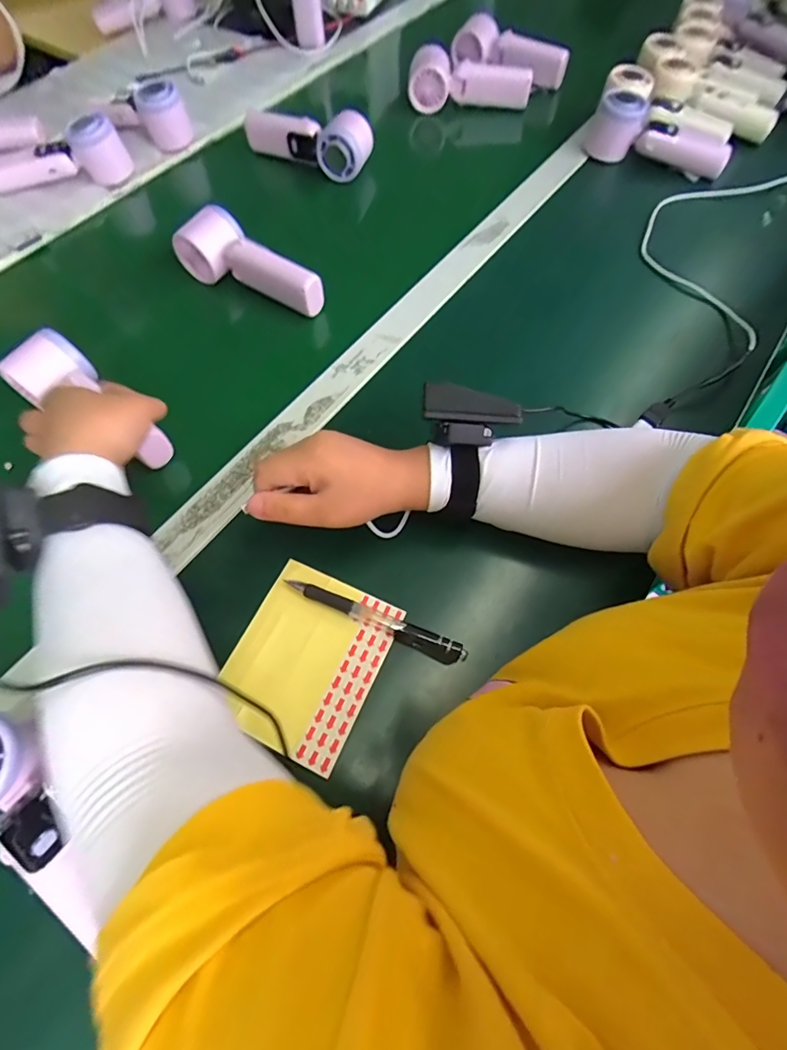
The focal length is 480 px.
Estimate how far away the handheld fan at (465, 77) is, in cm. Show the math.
Opposite edges: (409, 74), (527, 105)
Physical size across the view ≈ 17.4 cm
Size in the image = sqrt((527 - 409)^2 + (105 - 74)^2) = 122 px
Depth = focal length * physical size / size in the image = 480 * 17.4 / 122 = 68.5 cm
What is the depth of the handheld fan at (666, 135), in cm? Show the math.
Opposite edges: (590, 118), (729, 159)
Physical size across the view ≈ 18.2 cm
Size in the image = sqrt((729 - 590)^2 + (159 - 118)^2) = 145 px
Depth = focal length * physical size / size in the image = 480 * 18.2 / 145 = 60.2 cm
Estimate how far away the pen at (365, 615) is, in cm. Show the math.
Opposite edges: (287, 583), (464, 659)
Physical size across the view ≈ 14.0 cm
Size in the image = sqrt((464 - 287)^2 + (659 - 583)^2) = 193 px
Depth = focal length * physical size / size in the image = 480 * 14.0 / 193 = 34.8 cm
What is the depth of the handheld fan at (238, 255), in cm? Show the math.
Opposite edges: (183, 224), (315, 317)
Physical size across the view ≈ 16.5 cm
Size in the image = sqrt((315 - 183)^2 + (317 - 224)^2) = 161 px
Depth = focal length * physical size / size in the image = 480 * 16.5 / 161 = 49.2 cm
